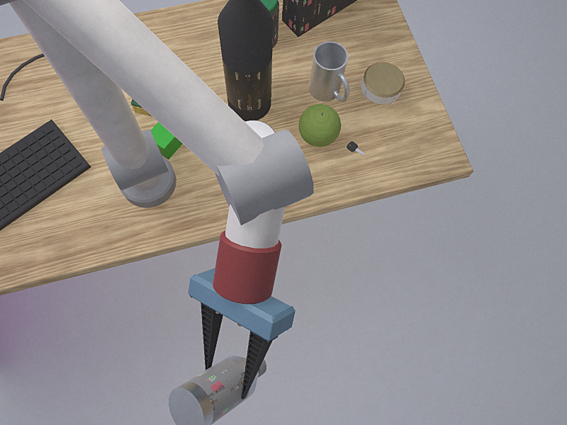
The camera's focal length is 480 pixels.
**From the block at (165, 141), how far is pixel (354, 143)?
(A) 0.366 m (B) 0.739 m (C) 3.015 m (D) 1.492 m**
A

**Is distance camera to the block at (165, 141) smaller than 0.7 m?
(A) No (B) Yes**
A

**Which lies at the greater depth: pixel (472, 8) or the mug at (329, 78)?
(A) the mug at (329, 78) (B) pixel (472, 8)**
B

**dist the mug at (329, 78) to the can at (383, 83)?
(A) 0.125 m (B) 0.066 m (C) 0.034 m**
A

**Does the camera see the bottle at (211, 392) from a shorter distance than the can at (383, 83)?
(A) No (B) Yes**
B

**Depth comparison between pixel (49, 45) and pixel (173, 315): which is farther?
(A) pixel (49, 45) (B) pixel (173, 315)**
B

